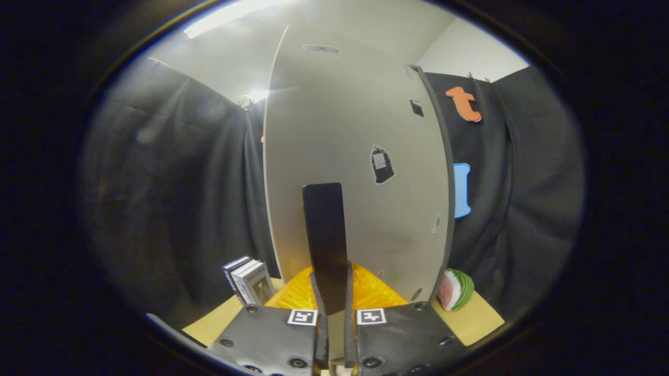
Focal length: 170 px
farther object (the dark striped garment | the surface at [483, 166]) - No dark striped garment visible.
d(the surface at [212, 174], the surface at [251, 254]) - 56.1 centimeters.
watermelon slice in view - Yes.
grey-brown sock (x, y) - Can't see any grey-brown sock.
